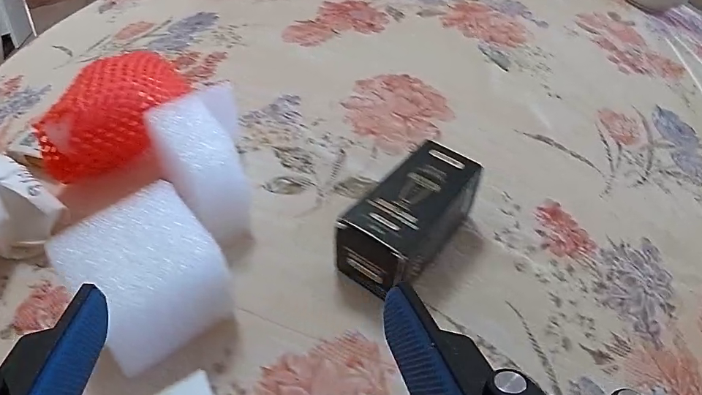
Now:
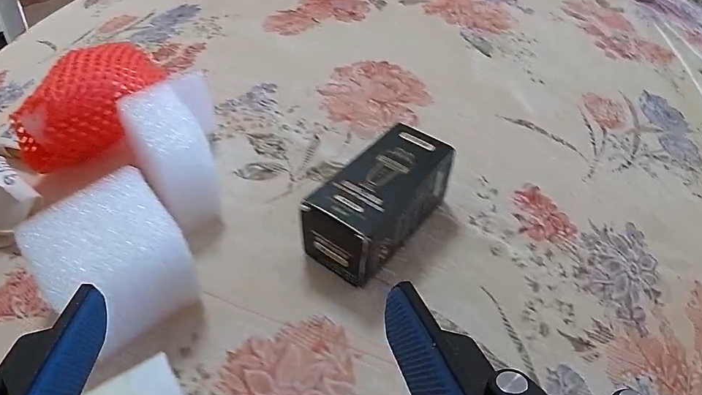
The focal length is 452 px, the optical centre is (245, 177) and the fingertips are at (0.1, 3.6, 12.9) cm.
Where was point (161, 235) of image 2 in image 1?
[201, 252]
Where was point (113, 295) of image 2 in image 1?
[151, 312]
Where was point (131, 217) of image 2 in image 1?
[168, 234]
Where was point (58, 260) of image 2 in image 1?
[93, 277]
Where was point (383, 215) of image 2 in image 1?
[417, 233]
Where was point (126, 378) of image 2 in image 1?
out of view
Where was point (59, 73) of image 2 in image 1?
[86, 82]
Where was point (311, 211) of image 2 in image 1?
[346, 228]
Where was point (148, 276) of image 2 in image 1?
[187, 293]
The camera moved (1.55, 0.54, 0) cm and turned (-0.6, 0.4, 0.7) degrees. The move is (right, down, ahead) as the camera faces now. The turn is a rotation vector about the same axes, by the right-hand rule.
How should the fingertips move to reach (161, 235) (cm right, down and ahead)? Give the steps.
In image 1: (201, 252)
Lens distortion: small
Without the rotation = (201, 252) rotated by (0.6, -0.4, -0.7) degrees = (199, 248)
Shift in x = 199 - 161 = 38 px
Pixels from centre = 199 - 245 = -46 px
Depth = (focal length * move right - pixels from centre * move ahead) / shift = (452 * 1.55 - (-46) * 0) / 38 = (700.6 - 0) / 38 = 700.6 / 38 = 18.4 cm
Right of the camera = (x - centre x) * depth / focal length = (161 - 245) * 18.4 / 452 = -3.4 cm
Down from the camera = (y - centre y) * depth / focal length = (235 - 177) * 18.4 / 452 = 2.4 cm
From the fingertips = (right, down, depth) - fingertips = (-3.4, 2.4, 18.4) - (0.1, 3.6, 12.9) = (-3.5, -1.2, 5.5) cm
Between the fingers? no
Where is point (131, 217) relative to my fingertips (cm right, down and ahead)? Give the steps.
In image 1: (168, 234)
Lens distortion: small
Without the rotation = (168, 234) rotated by (0.6, -0.4, -0.7) degrees = (166, 230)
Shift in x = 166 - 131 = 35 px
Pixels from centre = 166 - 245 = -79 px
Depth = (focal length * move right - pixels from centre * move ahead) / shift = (452 * 1.55 - (-79) * 0) / 35 = (700.6 - 0) / 35 = 700.6 / 35 = 20.0 cm
Right of the camera ~ -5.2 cm
Down from the camera ~ 1.8 cm
From the fingertips = (right, down, depth) - fingertips = (-5.2, 1.8, 20.0) - (0.1, 3.6, 12.9) = (-5.3, -1.8, 7.1) cm
Between the fingers? no
